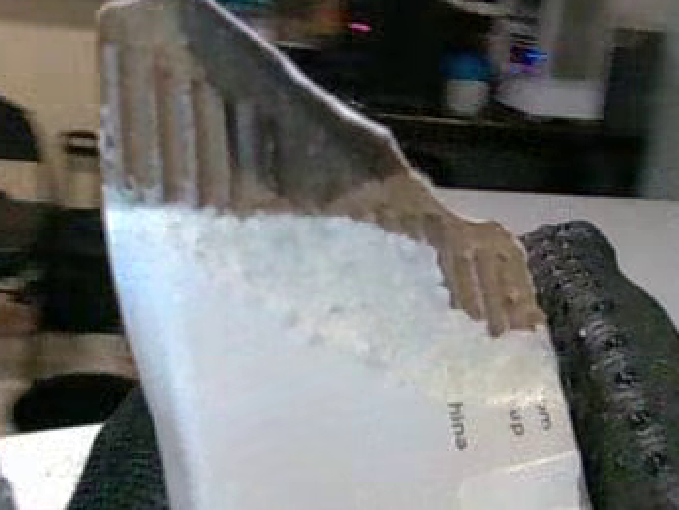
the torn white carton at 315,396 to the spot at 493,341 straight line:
1.7 cm
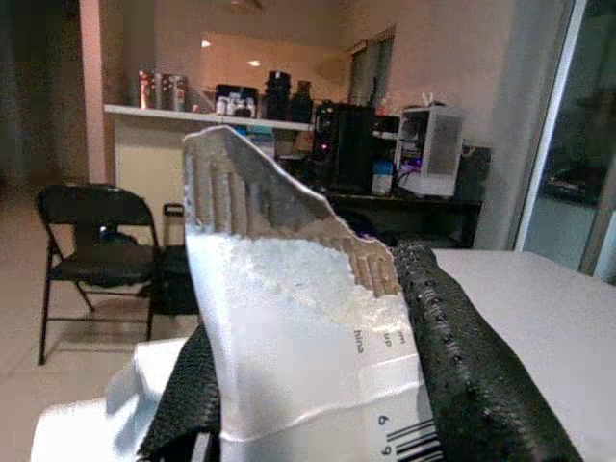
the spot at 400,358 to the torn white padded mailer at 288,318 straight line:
2.2 cm
